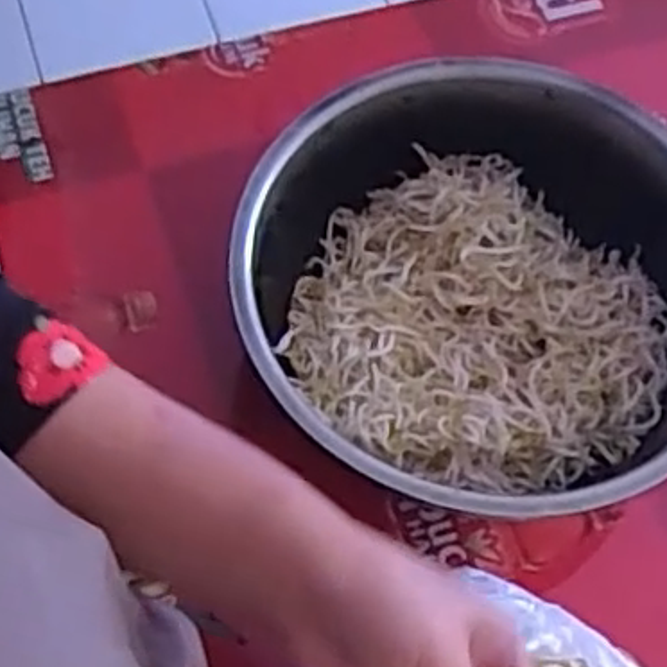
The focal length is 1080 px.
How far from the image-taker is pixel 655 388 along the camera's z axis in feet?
2.178

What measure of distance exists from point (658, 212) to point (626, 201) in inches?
0.92

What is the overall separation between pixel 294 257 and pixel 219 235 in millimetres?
59

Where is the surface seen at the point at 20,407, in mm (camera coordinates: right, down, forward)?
(-120, 28, 406)

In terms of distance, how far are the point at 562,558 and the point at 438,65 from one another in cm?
31.3

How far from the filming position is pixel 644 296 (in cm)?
70.0

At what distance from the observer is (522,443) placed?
0.650 m

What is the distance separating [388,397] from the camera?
0.658 m

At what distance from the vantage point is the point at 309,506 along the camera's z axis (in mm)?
423

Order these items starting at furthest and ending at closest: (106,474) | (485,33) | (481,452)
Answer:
(485,33), (481,452), (106,474)

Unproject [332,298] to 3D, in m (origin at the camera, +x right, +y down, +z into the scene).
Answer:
(-0.001, -0.022, 0.694)

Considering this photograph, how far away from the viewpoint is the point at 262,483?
42.5 cm

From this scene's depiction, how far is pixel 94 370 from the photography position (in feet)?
1.395

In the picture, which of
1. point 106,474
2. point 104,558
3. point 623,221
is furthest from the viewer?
point 623,221

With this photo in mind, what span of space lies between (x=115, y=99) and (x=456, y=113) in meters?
0.257

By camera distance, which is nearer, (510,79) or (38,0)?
(510,79)

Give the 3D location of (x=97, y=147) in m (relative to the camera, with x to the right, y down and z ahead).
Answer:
(-0.170, -0.133, 0.778)

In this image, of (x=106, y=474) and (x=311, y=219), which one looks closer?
(x=106, y=474)

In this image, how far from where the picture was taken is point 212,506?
0.422 metres

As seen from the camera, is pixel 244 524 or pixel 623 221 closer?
pixel 244 524

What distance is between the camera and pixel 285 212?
739 millimetres

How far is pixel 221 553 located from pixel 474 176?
1.230 ft

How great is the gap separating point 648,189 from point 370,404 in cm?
22.2
